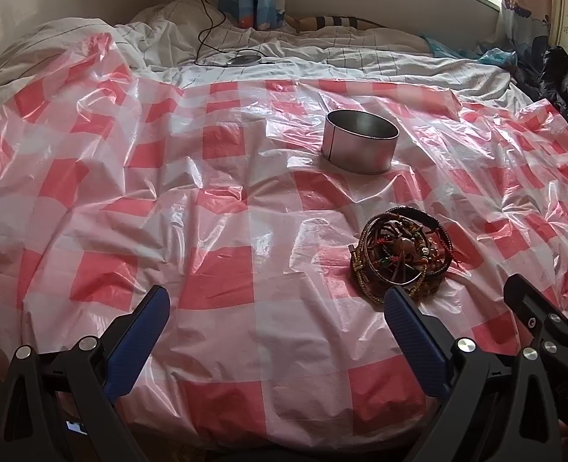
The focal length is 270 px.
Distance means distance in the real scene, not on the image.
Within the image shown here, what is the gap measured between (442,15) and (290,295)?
4.710 ft

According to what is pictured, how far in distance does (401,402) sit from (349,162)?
26.1 centimetres

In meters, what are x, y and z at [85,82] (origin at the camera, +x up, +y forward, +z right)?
(0.220, 0.272, -0.301)

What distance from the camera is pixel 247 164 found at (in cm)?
32.1

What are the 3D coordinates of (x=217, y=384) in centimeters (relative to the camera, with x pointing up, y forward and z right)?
(-9.9, 14.6, -4.1)

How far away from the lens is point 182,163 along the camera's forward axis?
0.310m

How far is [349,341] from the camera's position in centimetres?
16.7

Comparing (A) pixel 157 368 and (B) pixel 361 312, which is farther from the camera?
(B) pixel 361 312

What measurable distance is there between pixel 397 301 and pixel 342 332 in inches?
3.20

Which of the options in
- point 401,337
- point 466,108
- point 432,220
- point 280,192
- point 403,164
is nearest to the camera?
point 401,337

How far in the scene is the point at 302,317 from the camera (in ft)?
0.579

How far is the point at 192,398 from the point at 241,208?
18.2cm

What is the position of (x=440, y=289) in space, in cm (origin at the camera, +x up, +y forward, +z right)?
(-5.3, 20.2, 13.8)

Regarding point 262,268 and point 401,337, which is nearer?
point 401,337

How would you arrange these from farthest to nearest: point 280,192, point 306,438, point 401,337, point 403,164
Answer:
1. point 403,164
2. point 280,192
3. point 306,438
4. point 401,337

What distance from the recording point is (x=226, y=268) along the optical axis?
0.656 feet

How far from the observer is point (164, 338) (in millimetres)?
162

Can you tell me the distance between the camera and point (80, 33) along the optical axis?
0.262 m

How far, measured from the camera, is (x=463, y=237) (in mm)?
225

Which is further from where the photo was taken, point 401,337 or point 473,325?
point 473,325

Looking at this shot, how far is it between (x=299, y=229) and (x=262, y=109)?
249 millimetres

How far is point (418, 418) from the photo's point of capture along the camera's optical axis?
0.134 meters

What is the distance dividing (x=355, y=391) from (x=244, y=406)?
0.234ft
